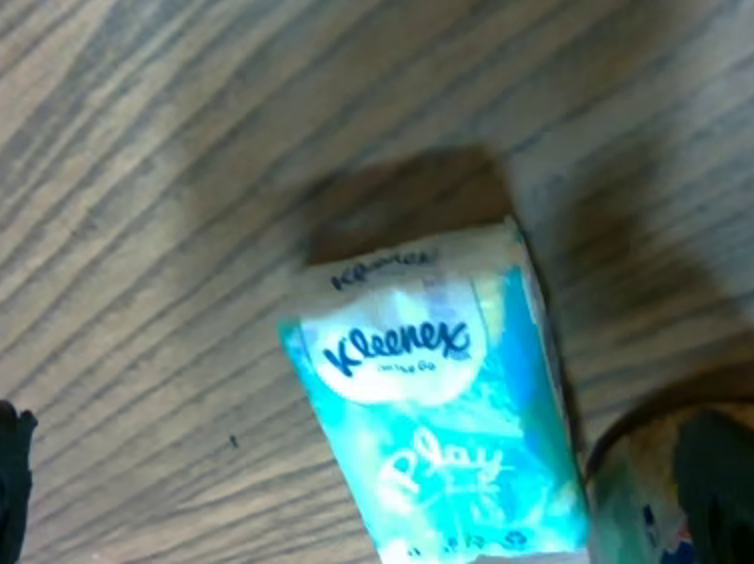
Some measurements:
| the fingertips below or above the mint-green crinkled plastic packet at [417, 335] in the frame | below |
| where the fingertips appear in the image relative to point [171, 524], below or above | above |
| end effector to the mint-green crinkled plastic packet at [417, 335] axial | 3 cm |
